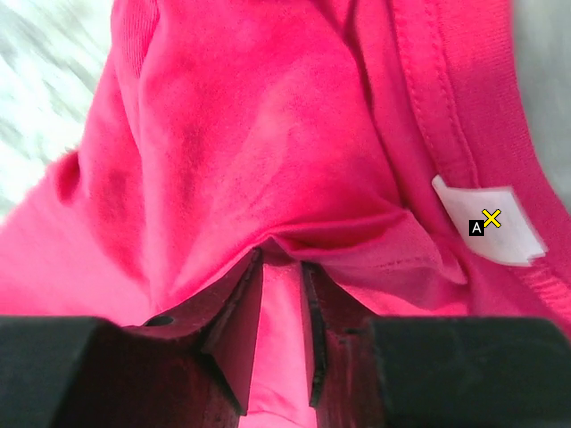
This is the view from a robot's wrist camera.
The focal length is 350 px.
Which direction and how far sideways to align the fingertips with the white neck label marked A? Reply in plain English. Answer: My estimate is 69 millimetres right.
